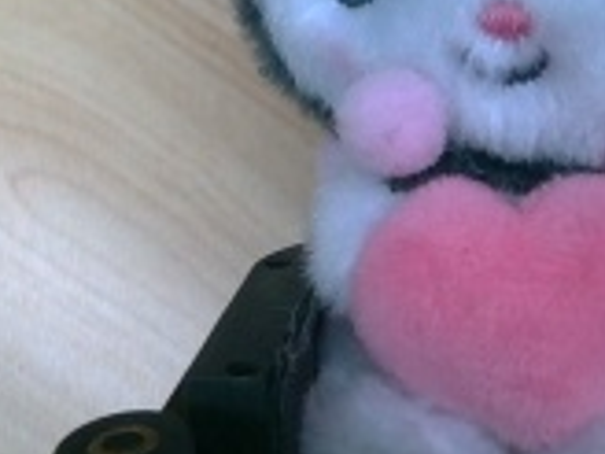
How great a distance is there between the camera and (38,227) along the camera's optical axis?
0.20 m

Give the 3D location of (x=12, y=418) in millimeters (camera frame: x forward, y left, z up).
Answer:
(195, 65, -44)

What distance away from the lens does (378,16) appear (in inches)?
3.11

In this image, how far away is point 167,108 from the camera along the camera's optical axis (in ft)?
0.64

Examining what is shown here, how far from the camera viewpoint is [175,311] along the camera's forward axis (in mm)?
191

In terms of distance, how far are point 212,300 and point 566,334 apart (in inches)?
5.04

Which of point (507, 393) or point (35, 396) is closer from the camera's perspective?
point (507, 393)

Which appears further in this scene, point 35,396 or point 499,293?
point 35,396

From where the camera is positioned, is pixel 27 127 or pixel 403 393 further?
pixel 27 127

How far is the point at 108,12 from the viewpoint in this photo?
0.650 feet

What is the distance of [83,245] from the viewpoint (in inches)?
7.69

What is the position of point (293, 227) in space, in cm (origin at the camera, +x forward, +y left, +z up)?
(18.9, 0.1, 0.0)

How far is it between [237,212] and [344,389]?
0.11m

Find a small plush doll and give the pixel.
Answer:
(521, 204)

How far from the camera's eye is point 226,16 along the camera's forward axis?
7.64 inches

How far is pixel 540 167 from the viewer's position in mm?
77

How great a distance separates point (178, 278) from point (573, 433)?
0.427ft

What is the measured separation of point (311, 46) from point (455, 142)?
1.7 cm
